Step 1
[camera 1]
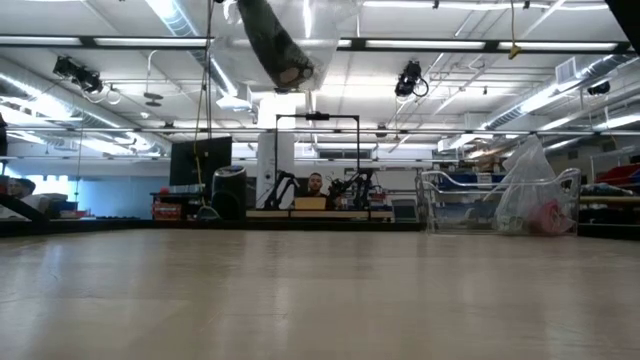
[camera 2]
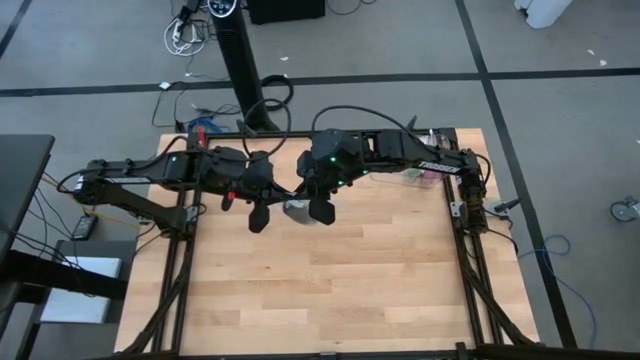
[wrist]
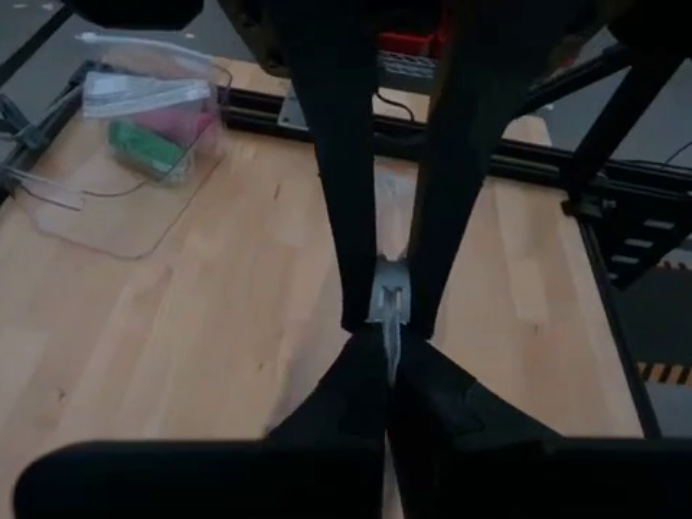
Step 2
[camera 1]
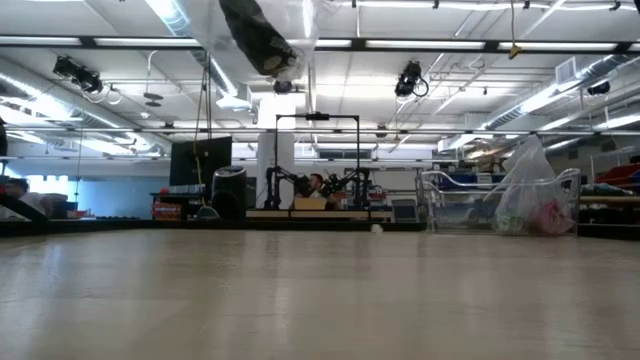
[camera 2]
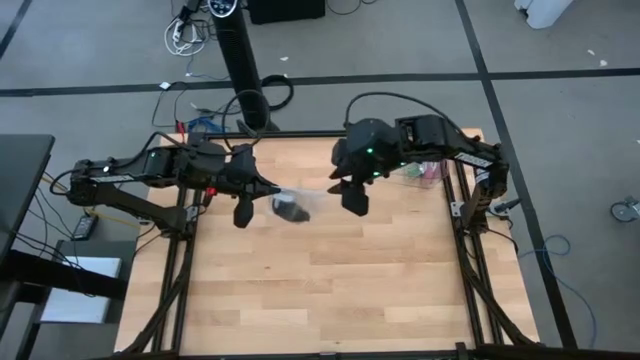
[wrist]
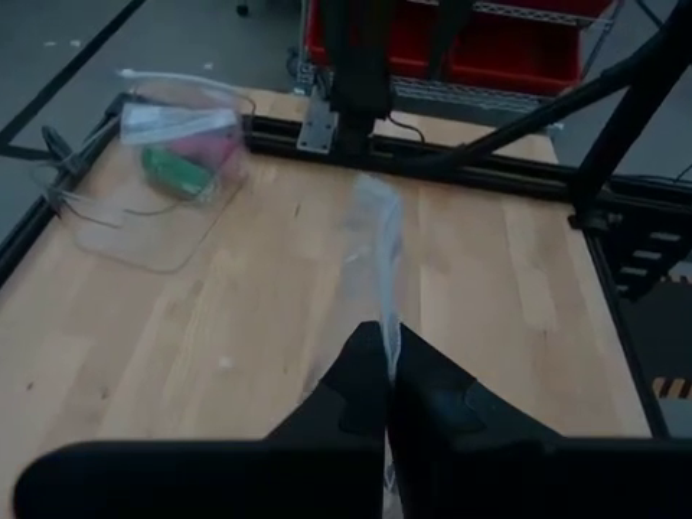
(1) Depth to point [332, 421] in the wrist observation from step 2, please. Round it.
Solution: 6 cm.
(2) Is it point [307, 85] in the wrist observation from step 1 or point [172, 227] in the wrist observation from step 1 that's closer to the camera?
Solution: Point [307, 85] in the wrist observation from step 1.
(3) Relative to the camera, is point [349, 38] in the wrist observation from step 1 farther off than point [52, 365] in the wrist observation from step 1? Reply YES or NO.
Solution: NO.
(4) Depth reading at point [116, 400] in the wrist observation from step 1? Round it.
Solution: 41 cm.
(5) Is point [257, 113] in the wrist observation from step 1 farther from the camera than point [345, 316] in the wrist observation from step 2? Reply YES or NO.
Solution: YES.
